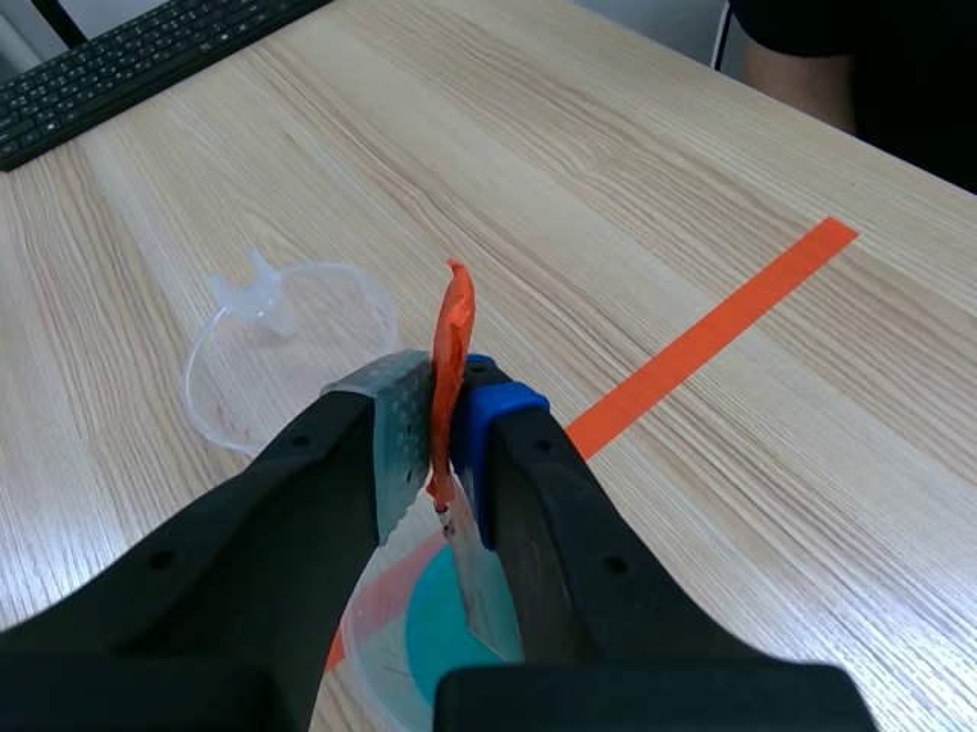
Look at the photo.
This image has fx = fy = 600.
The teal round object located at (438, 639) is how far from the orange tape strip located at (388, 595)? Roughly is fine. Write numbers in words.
Five centimetres.
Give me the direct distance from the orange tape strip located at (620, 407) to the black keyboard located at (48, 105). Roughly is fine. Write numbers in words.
Fifty-eight centimetres.
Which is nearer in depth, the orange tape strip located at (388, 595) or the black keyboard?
The orange tape strip.
